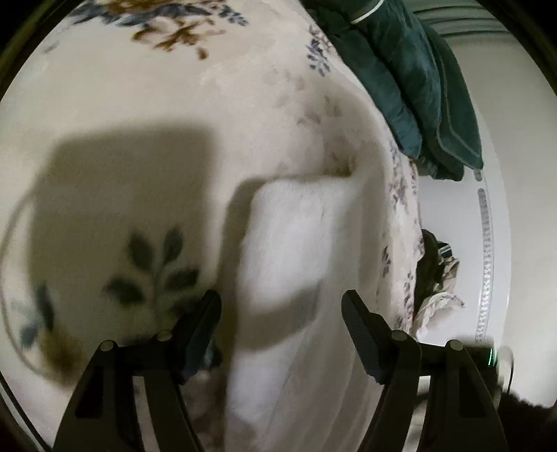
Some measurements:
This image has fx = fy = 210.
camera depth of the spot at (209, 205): 12.0 centimetres
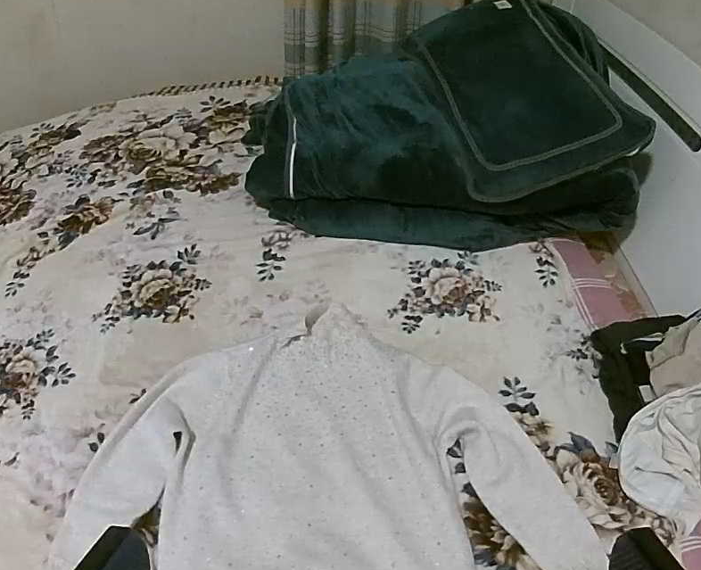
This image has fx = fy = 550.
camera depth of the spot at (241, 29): 174.4 centimetres
